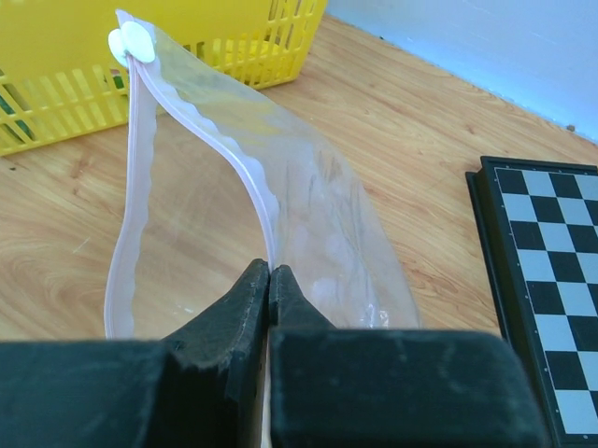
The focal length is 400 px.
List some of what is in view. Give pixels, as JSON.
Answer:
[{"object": "zipper", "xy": [254, 187]}, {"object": "zip-top bag", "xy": [324, 224]}]

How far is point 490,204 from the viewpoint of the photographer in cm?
47.4

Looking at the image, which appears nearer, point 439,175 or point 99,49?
point 99,49

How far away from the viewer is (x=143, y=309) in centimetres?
38.6

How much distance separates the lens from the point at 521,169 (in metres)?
0.49

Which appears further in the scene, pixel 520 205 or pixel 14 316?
pixel 520 205

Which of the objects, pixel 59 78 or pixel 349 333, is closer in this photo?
pixel 349 333

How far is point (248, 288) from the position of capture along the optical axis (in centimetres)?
11.4

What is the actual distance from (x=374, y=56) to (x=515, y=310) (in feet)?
1.32

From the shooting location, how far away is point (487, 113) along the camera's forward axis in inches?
22.96

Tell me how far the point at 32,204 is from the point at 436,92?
1.774 ft

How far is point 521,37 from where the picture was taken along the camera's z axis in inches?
21.63

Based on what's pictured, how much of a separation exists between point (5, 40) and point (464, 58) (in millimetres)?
577

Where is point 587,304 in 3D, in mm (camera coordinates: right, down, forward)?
(301, 84, 425)

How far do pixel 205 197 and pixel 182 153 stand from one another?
62mm

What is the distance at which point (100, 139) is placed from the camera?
0.46 m

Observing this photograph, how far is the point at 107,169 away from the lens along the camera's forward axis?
448 millimetres

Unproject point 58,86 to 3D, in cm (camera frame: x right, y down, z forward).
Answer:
(-23.2, -13.3, 37.5)
